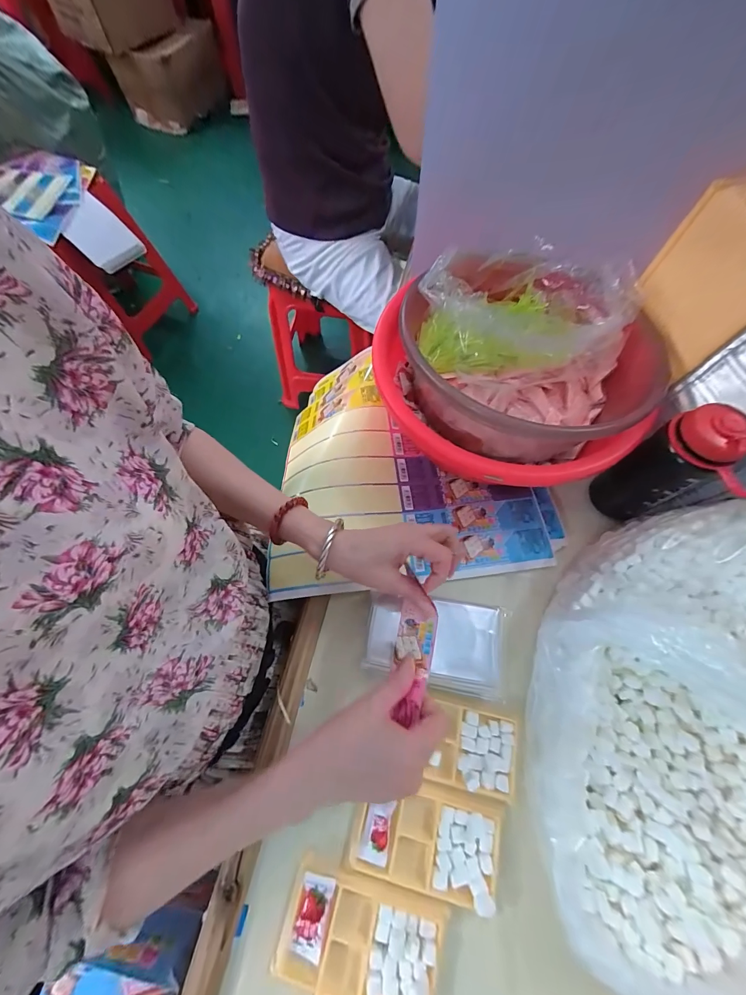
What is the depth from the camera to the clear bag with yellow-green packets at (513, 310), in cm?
41.1
